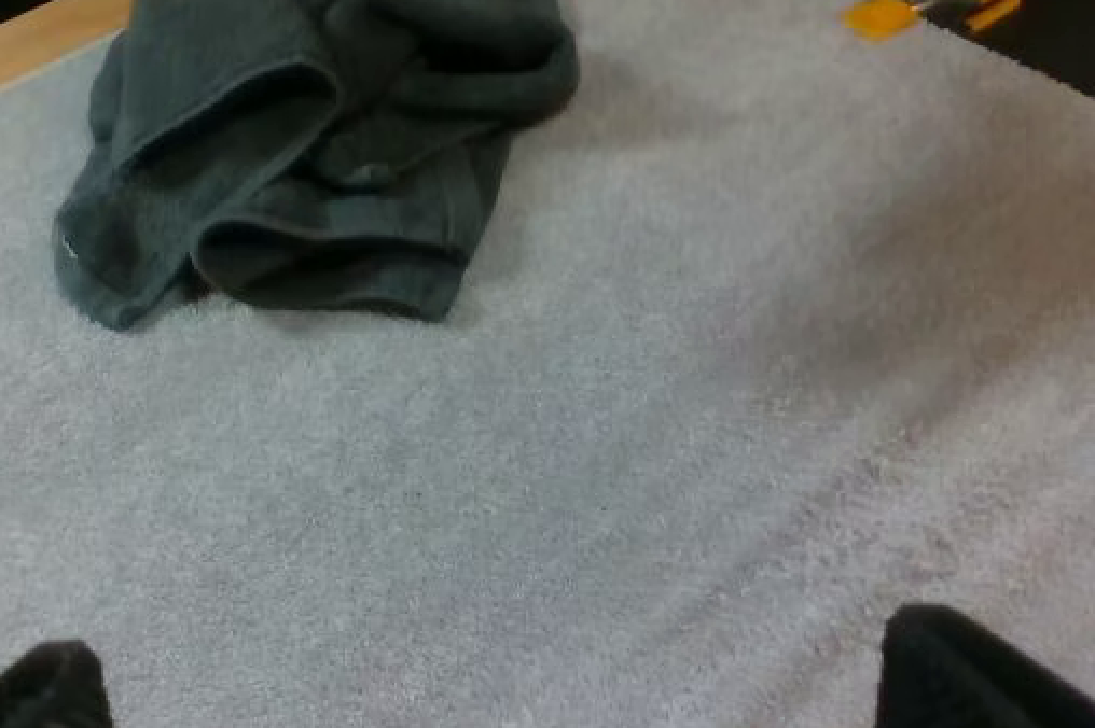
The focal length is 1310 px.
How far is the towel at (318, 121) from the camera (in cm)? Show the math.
Physical size ≈ 21.6 cm
Opposite edges: (91, 129), (554, 114)
Size in pixels = sqrt((554 - 91)^2 + (129 - 114)^2) = 463 px
Depth = focal length * physical size / size in pixels = 1310 * 21.6 / 463 = 61.1 cm
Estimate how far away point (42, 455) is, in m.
0.501
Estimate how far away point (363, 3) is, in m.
0.572
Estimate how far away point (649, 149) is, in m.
0.617
